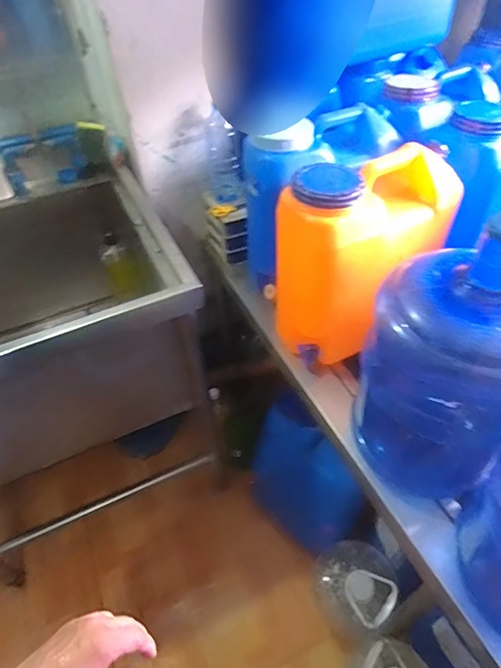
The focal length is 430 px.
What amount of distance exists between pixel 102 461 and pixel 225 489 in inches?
18.30

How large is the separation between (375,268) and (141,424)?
0.686m

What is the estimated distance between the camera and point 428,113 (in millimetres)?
1002

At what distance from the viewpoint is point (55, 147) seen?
1.184 m

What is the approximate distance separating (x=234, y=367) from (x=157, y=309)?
848mm

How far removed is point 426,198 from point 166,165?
0.715m

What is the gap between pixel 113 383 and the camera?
3.060 feet

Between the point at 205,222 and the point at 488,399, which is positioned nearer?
the point at 488,399

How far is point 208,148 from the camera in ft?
3.856

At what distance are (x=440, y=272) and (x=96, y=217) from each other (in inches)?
43.86

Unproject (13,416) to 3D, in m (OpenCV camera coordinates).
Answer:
(-0.482, 0.168, 0.876)

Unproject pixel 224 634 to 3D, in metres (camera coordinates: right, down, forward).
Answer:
(-0.075, 0.859, 1.230)

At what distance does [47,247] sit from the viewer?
138.3cm

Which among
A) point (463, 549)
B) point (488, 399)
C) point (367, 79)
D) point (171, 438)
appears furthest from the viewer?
point (171, 438)

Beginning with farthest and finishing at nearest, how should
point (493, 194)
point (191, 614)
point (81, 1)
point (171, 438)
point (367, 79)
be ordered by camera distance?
point (171, 438)
point (191, 614)
point (367, 79)
point (81, 1)
point (493, 194)

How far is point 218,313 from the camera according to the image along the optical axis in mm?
1560

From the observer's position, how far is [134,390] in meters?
0.985

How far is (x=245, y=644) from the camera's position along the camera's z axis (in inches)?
47.50

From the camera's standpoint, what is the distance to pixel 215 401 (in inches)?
56.36

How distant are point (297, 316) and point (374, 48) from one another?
0.729 m

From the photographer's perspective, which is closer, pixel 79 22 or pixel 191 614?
pixel 79 22

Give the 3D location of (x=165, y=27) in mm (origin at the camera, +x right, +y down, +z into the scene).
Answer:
(-201, -728, 1021)

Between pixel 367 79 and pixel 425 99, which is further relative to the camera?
pixel 367 79
